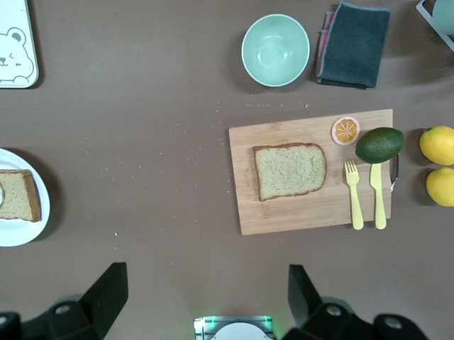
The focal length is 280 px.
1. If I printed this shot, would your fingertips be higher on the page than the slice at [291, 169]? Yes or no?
No
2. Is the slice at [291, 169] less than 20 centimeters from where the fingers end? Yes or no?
No
